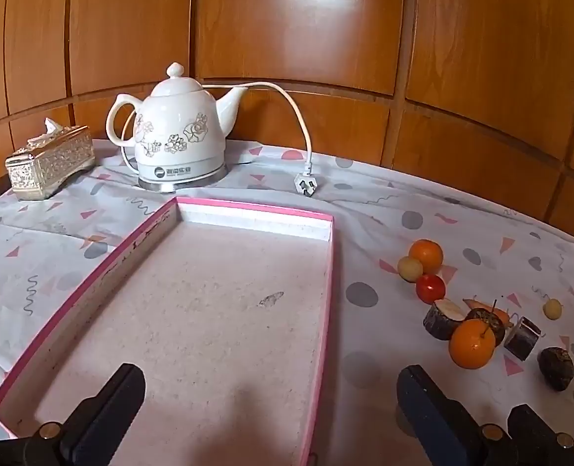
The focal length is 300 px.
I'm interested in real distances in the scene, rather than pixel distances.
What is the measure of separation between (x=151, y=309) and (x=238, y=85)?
44.8 centimetres

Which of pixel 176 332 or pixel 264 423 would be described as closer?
pixel 264 423

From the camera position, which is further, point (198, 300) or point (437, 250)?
point (437, 250)

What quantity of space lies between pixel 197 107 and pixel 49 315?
1.105 ft

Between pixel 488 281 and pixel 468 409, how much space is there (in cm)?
20.5

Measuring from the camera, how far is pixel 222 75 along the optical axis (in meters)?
0.516

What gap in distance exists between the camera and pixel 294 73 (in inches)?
19.25

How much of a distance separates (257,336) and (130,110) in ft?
1.998

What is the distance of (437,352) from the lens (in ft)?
0.697

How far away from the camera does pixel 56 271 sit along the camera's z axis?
25.7cm

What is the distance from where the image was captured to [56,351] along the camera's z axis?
16.0 cm

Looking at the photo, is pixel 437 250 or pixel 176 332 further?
pixel 437 250

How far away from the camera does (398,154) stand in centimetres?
51.9

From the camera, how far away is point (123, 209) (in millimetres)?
373

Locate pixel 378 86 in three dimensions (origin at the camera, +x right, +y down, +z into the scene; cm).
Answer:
(16.0, -25.8, 46.7)

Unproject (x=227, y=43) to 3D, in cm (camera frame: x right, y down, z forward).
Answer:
(-10.4, -36.2, 48.1)

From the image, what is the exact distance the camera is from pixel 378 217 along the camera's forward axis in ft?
1.307
